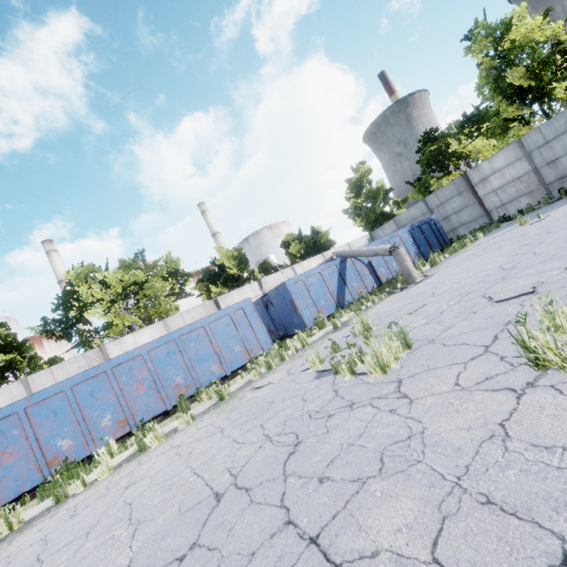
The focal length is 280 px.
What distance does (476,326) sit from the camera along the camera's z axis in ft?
12.8

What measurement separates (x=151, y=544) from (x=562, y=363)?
3.88m

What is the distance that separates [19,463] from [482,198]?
23.3m

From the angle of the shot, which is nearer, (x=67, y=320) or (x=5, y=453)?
(x=5, y=453)

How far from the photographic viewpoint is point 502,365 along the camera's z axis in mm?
2693

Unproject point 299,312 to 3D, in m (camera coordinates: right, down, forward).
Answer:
(0.61, 1.14, 11.19)

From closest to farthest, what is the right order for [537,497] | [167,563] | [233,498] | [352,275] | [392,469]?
[537,497] → [392,469] → [167,563] → [233,498] → [352,275]

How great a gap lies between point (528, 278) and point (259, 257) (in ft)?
173

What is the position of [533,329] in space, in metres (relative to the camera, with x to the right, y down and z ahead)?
(2.71, 0.49, 3.07)

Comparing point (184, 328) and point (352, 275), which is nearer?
point (184, 328)

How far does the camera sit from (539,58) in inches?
561

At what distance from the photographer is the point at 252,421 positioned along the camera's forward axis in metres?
4.61

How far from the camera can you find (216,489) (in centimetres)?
306

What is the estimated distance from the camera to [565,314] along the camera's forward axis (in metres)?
2.63

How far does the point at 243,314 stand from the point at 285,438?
707 centimetres

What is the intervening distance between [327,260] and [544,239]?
8125 mm

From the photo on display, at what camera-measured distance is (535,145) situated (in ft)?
48.1

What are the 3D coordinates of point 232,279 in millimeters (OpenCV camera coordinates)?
(-3352, -262, 18656)

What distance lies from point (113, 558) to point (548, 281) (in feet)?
20.9

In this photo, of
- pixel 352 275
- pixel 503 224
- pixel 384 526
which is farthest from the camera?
pixel 503 224

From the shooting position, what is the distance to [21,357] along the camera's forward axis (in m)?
16.5

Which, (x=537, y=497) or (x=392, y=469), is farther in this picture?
(x=392, y=469)

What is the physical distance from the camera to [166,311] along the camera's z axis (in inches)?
738
